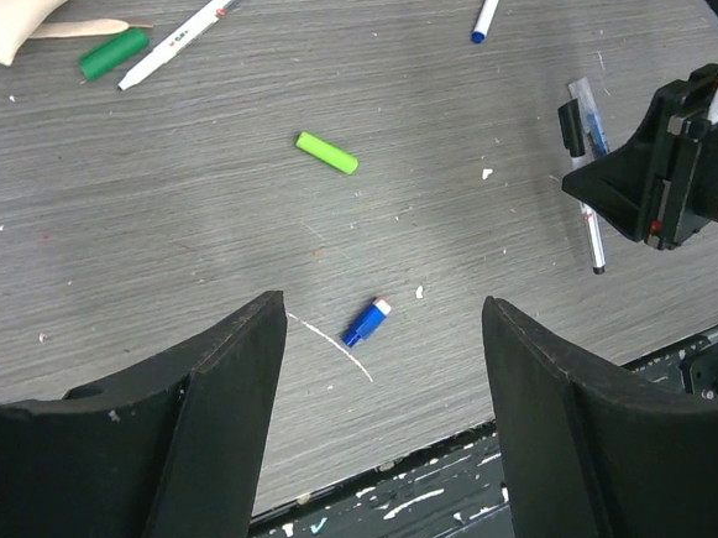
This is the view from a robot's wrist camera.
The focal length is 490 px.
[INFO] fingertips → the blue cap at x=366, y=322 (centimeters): 19
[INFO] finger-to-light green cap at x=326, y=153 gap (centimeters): 19
